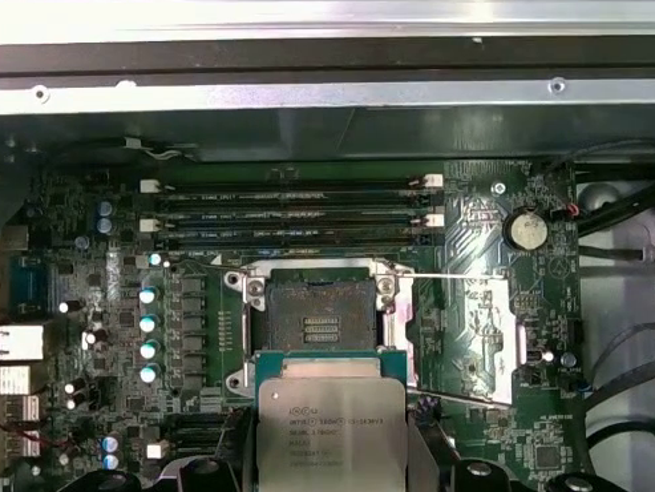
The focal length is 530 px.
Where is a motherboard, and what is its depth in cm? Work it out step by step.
Pixel: (158, 278)
Opposite edges: (2, 323), (581, 325)
Size in pixels = sqrt((581 - 2)^2 + (325 - 323)^2) = 579 px
True size ≈ 30.1 cm
Distance = focal length * true size / size in pixels = 530 * 30.1 / 579 = 27.6 cm
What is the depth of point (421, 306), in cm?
28.7
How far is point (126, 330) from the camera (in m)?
0.284
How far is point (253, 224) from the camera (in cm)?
28.6
